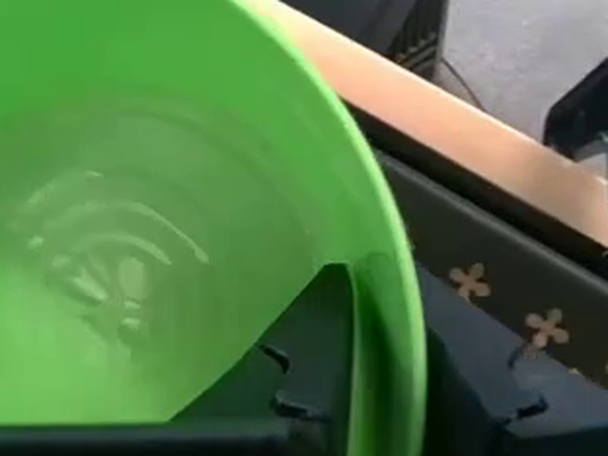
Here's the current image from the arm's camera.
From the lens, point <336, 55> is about 266 mm away.
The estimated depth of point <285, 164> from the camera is 120 mm.
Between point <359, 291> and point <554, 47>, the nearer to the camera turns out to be point <359, 291>.
